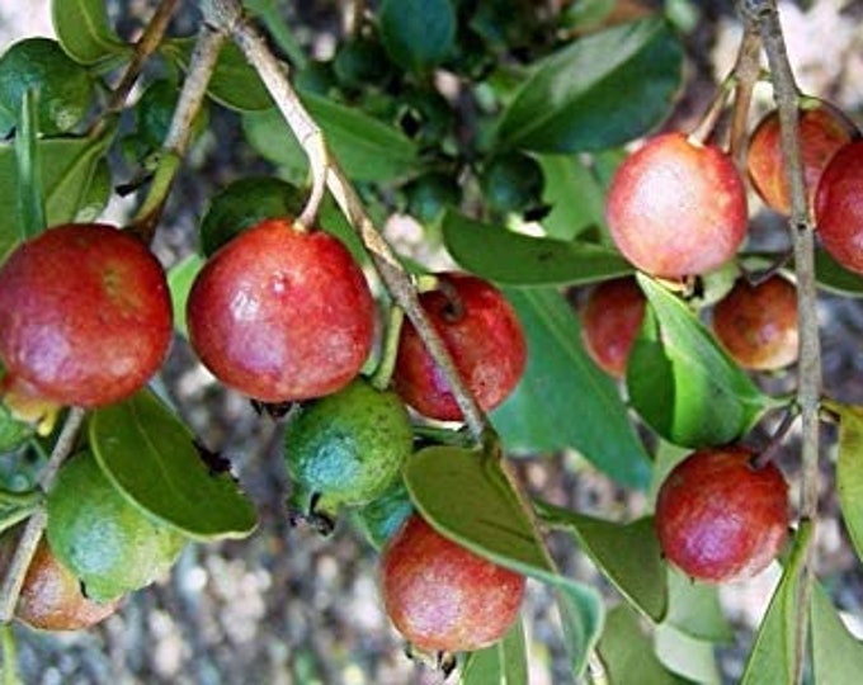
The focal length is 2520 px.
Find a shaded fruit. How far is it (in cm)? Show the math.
Pixel: (282, 313)
Endpoints: (191, 291), (372, 336)
Size in the image = √((372 − 191)² + (336 − 291)²) = 187 px
Real size ≈ 2.9 cm
Distance from the camera = focal length × real size / size in the image = 2520 × 2.9 / 187 = 39.1 cm
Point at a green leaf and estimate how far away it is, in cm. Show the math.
Pixel: (498, 530)
Endpoints: (421, 452), (597, 637)
Size in the image = √((597 − 421)² + (637 − 452)²) = 255 px
Real size ≈ 4.0 cm
Distance from the camera = focal length × real size / size in the image = 2520 × 4.0 / 255 = 39.5 cm
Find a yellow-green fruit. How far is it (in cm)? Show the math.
Pixel: (345, 449)
Endpoints: (295, 514), (392, 392)
Size in the image = √((392 − 295)² + (514 − 392)²) = 156 px
Real size ≈ 2.6 cm
Distance from the camera = focal length × real size / size in the image = 2520 × 2.6 / 156 = 42.0 cm
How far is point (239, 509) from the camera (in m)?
0.41
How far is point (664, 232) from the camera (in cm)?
46.7
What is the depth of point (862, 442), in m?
0.47
